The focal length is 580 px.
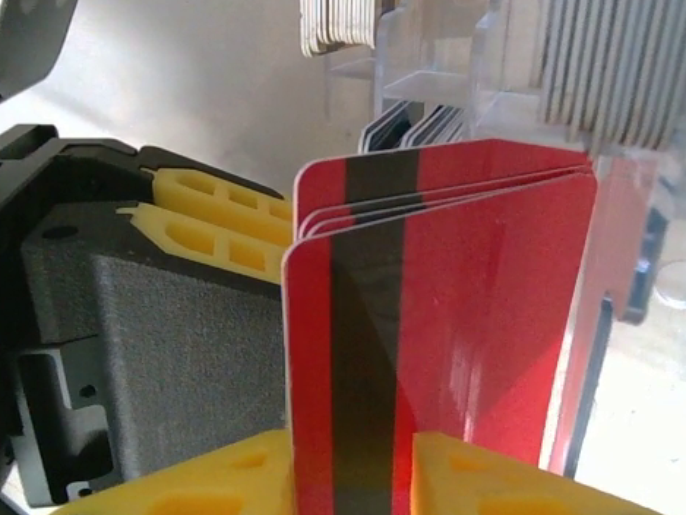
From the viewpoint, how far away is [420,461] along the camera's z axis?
0.08 meters

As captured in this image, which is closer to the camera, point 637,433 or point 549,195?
point 549,195

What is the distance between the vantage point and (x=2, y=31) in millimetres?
84

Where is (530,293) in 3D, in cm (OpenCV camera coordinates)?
(3.2, 0.6, 9.7)

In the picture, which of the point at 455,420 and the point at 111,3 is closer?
the point at 455,420

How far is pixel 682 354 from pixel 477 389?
80mm

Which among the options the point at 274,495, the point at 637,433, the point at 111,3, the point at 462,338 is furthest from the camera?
the point at 111,3

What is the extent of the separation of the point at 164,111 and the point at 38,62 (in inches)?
4.10

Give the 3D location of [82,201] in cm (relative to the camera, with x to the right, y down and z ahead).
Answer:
(-5.9, -1.3, 13.0)

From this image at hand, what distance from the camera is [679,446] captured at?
15.4 centimetres

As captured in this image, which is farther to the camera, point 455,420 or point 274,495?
point 455,420

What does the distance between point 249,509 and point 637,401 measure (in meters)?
0.13

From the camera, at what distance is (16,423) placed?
10.8 cm

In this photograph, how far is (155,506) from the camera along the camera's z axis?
6.9 centimetres

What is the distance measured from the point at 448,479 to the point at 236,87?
5.87 inches

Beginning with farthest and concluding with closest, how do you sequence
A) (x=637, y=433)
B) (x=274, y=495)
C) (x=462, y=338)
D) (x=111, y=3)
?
(x=111, y=3)
(x=637, y=433)
(x=462, y=338)
(x=274, y=495)

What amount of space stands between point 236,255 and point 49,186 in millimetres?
42

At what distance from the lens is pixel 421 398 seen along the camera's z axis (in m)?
0.09

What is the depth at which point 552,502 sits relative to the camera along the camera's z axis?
0.07m

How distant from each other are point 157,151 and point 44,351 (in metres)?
0.06

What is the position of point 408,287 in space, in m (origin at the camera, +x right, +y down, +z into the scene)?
(0.009, 0.004, 0.080)

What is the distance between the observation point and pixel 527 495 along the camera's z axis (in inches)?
2.78

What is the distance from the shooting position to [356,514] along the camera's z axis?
8.8 cm
